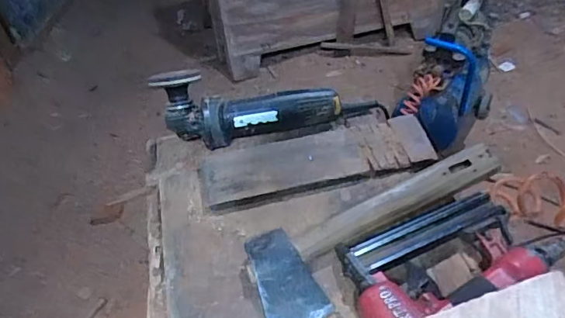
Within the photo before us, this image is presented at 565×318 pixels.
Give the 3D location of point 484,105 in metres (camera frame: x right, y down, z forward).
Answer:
(0.847, -0.223, 1.970)

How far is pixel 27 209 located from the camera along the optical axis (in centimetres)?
184.1

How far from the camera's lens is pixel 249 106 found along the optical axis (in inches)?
27.96

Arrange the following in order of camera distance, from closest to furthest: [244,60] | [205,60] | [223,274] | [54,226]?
[223,274], [54,226], [244,60], [205,60]

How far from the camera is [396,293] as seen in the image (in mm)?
471

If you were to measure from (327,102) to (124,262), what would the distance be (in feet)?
3.89

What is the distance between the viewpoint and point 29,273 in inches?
64.97

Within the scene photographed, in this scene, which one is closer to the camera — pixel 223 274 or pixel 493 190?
pixel 223 274

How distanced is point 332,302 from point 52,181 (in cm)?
175.4

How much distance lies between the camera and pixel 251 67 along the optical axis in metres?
2.33

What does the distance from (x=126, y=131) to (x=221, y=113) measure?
1.63 metres

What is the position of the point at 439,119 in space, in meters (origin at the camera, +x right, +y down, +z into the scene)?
(0.572, -0.143, 1.713)

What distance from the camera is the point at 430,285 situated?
0.50m

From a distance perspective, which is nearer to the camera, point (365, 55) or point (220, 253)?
point (220, 253)

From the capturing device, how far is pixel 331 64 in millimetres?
2373

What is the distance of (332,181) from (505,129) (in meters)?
1.50

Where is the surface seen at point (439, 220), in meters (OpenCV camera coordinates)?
(0.185, 0.073, 0.554)

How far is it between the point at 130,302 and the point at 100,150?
86.5 cm

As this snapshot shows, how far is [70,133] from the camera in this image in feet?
7.16

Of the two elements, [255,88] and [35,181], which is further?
[255,88]

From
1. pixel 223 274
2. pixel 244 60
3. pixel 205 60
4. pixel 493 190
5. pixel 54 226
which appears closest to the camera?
pixel 223 274

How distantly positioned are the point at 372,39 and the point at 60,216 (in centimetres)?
174.2

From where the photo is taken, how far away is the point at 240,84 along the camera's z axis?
236.6 cm
